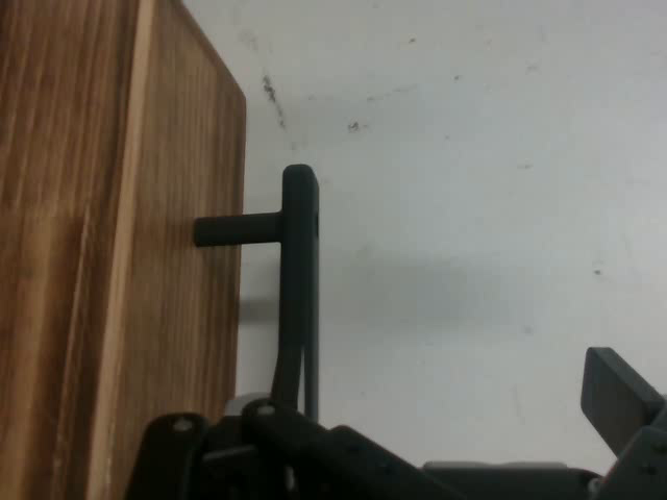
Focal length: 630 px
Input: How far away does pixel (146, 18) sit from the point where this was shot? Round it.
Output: roughly 0.26 metres
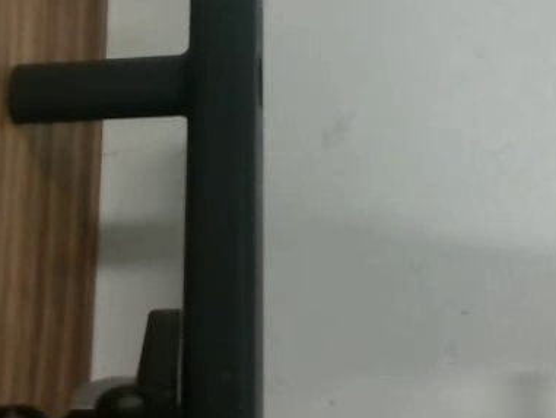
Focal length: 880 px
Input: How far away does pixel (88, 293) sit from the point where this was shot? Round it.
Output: roughly 0.25 metres
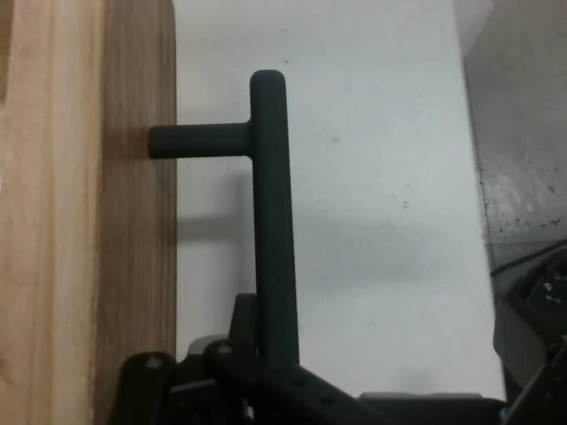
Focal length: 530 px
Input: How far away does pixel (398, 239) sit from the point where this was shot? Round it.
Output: roughly 0.28 metres
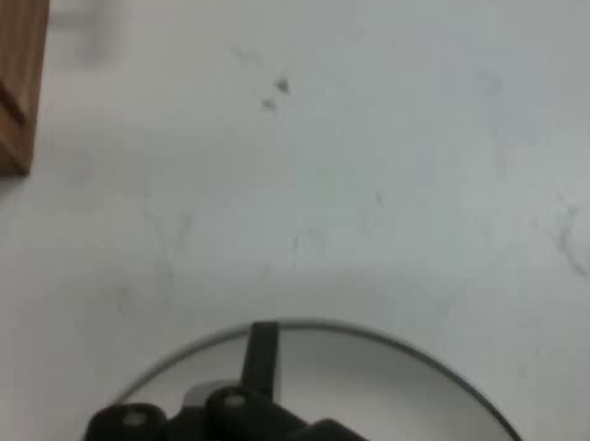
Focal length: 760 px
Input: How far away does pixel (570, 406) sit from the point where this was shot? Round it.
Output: roughly 0.30 metres
